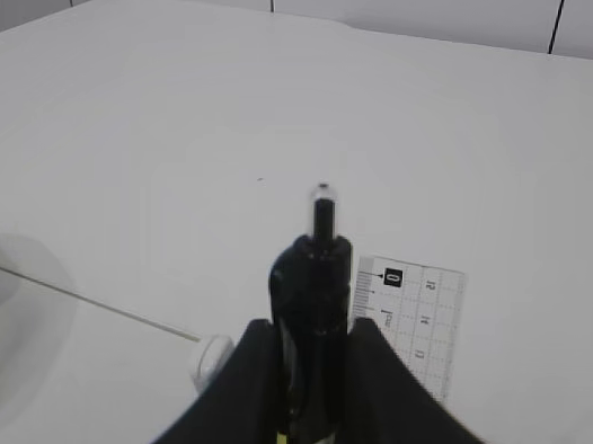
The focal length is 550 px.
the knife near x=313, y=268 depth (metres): 0.101
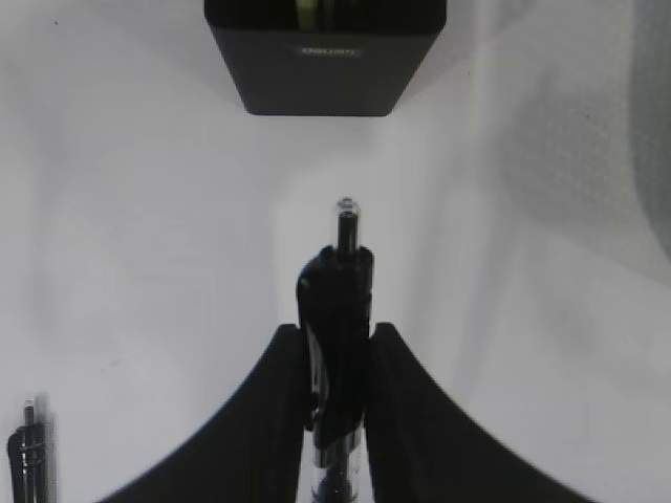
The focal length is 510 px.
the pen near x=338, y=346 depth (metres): 0.105
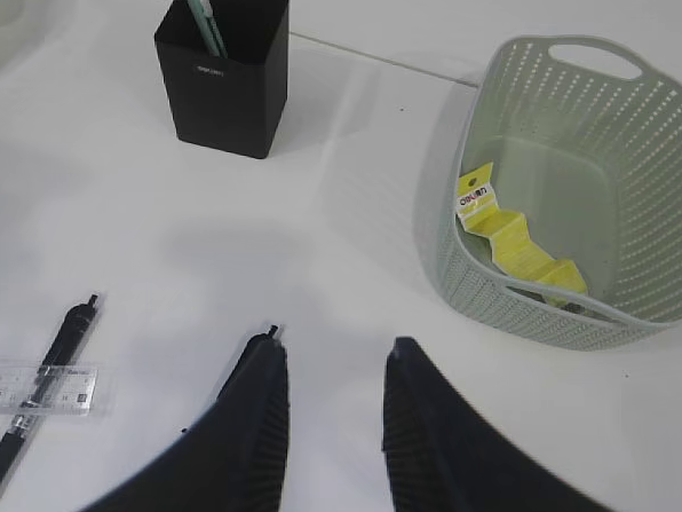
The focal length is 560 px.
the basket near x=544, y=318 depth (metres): 0.342
